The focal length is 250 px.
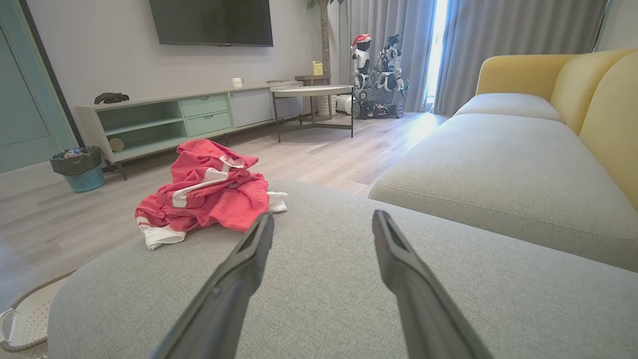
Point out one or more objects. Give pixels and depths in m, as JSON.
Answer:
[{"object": "garment", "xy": [205, 192], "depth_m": 0.399}, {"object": "low cabinet", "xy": [200, 117], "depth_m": 2.041}]

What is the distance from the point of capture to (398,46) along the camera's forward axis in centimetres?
314.4

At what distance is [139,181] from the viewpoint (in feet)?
5.544

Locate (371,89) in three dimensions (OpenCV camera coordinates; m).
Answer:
(0.704, -1.475, 3.283)

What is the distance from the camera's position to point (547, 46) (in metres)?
2.520

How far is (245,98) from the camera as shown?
2.350m

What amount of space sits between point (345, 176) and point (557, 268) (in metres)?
1.314

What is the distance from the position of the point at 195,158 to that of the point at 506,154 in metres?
0.810

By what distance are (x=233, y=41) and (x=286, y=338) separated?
284.7 centimetres

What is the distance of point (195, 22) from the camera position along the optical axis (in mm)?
2077

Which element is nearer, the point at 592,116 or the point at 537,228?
the point at 537,228

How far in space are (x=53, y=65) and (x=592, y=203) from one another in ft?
8.878

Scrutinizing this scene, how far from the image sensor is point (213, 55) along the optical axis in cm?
233.0

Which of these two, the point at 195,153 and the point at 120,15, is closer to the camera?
the point at 195,153

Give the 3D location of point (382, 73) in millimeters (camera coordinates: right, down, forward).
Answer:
(840, -1666, 3229)

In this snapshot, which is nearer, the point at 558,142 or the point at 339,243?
the point at 339,243

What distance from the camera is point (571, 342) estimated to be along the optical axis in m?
0.205

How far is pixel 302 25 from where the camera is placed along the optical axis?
10.160ft
